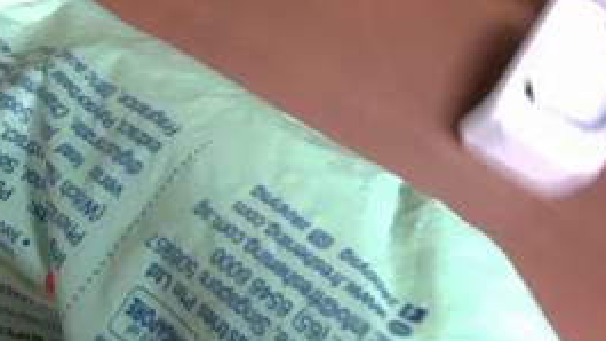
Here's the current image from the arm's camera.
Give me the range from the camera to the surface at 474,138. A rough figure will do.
59 centimeters
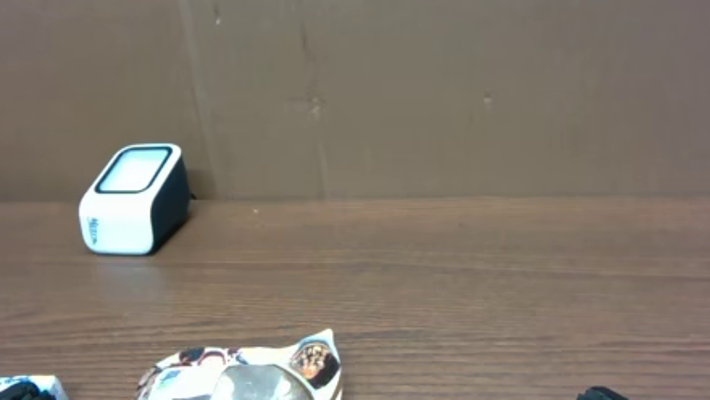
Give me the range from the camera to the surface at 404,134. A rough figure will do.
61 centimeters
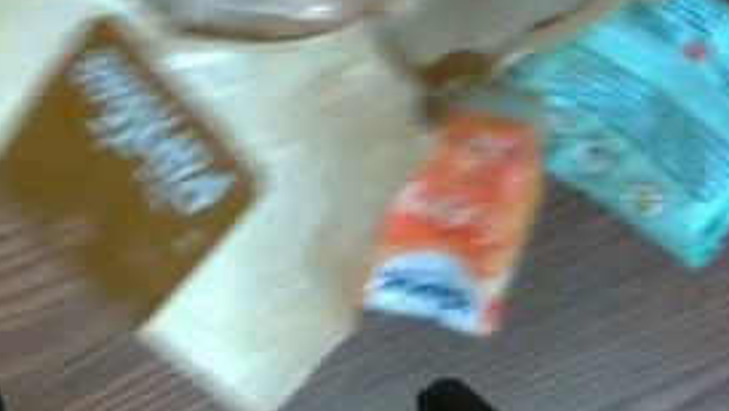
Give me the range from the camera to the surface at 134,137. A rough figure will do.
23 centimeters
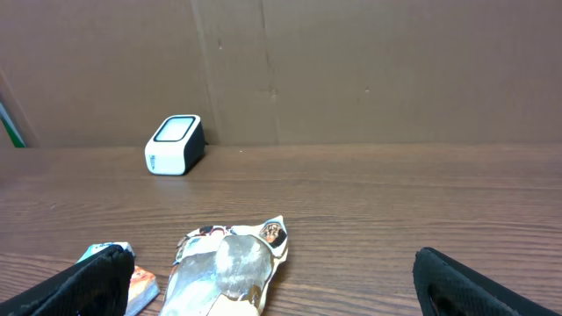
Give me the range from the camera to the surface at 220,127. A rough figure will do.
68 centimeters
